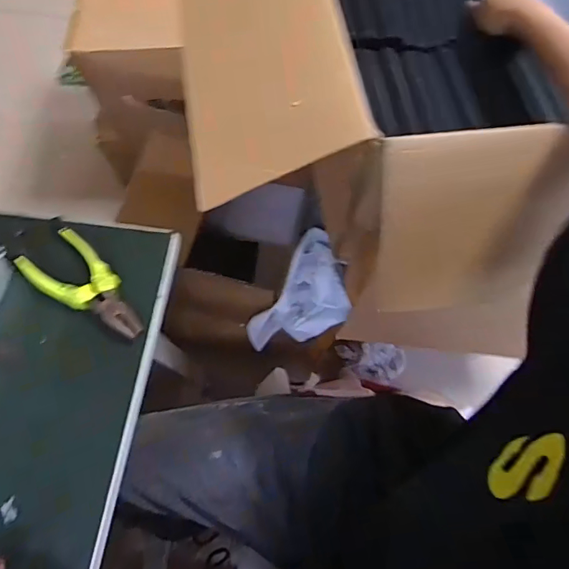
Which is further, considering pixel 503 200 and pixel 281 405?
pixel 281 405

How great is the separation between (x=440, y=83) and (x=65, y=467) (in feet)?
1.76

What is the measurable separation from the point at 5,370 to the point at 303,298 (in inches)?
16.16

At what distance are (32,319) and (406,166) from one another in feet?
1.27

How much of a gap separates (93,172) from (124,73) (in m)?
0.80

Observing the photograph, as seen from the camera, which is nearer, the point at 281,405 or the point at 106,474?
the point at 106,474

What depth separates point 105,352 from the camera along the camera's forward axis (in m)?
0.45

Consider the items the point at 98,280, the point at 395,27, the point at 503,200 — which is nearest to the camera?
the point at 503,200

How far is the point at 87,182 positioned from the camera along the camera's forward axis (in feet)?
5.05

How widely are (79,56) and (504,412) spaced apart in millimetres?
895

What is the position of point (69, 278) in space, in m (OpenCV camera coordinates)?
(-0.211, -0.007, 0.456)

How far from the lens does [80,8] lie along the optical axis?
86.4 centimetres

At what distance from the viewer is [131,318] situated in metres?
0.44

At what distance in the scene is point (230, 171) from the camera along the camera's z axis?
446 mm

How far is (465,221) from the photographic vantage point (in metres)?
0.43

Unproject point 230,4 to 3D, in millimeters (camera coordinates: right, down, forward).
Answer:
(-62, -320, 496)

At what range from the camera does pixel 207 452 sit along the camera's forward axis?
55.4 centimetres

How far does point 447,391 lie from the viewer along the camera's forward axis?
105.5 centimetres

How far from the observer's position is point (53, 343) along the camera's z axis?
45.7 centimetres

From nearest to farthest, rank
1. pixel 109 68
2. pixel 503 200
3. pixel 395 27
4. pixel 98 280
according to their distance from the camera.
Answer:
pixel 503 200, pixel 98 280, pixel 395 27, pixel 109 68

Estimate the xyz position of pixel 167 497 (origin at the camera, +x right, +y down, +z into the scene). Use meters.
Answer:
(-0.140, 0.253, 0.576)

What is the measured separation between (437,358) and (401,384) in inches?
4.21
